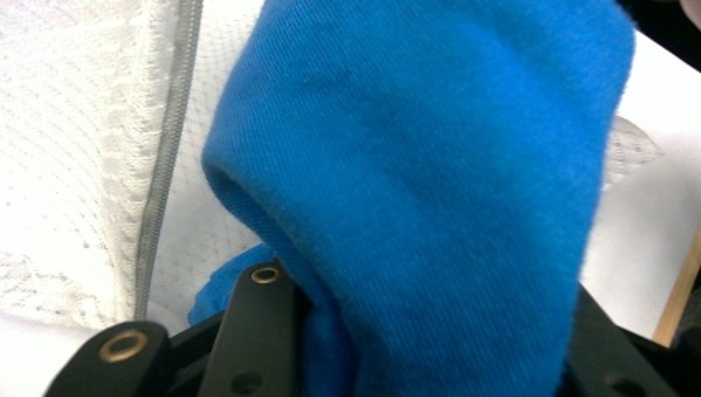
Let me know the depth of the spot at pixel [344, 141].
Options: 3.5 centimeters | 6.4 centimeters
6.4 centimeters
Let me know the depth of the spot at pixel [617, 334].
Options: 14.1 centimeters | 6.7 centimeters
6.7 centimeters
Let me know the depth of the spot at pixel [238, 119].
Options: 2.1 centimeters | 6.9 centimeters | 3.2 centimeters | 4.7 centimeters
6.9 centimeters
